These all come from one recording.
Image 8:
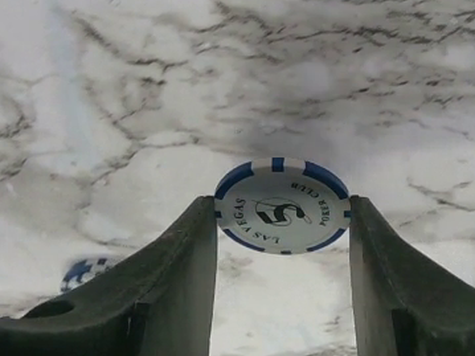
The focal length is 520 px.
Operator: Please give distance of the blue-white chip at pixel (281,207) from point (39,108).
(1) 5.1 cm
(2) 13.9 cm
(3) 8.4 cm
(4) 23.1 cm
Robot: 3
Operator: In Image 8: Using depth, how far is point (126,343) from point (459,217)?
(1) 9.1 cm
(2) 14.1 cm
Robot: 2
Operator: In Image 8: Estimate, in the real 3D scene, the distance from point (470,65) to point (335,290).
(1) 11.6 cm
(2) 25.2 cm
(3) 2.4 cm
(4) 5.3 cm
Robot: 1
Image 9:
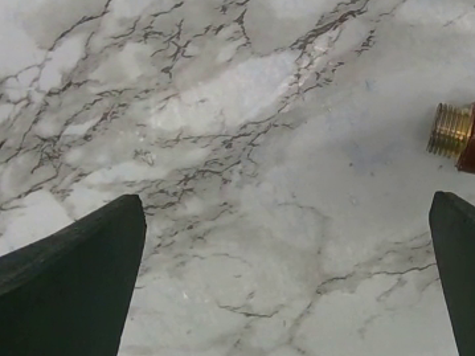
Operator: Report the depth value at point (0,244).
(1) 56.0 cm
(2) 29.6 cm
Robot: 2
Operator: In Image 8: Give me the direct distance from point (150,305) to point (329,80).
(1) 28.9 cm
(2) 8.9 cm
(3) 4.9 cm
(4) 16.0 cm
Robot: 2
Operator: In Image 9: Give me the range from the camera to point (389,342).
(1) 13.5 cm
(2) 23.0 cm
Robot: 2
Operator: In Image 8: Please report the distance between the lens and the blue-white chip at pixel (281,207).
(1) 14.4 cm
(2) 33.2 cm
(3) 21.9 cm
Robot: 1
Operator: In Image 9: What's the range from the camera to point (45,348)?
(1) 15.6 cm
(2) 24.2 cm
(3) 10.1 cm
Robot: 3
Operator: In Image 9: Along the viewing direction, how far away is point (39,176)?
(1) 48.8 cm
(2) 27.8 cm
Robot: 2
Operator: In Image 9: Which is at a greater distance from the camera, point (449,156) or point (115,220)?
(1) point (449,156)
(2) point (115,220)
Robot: 1
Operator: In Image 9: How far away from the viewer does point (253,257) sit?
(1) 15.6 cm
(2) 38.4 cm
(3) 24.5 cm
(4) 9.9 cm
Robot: 3
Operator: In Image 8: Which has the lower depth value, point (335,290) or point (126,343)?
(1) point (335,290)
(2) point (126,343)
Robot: 2
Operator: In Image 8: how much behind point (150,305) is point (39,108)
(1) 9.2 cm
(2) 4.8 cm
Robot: 1
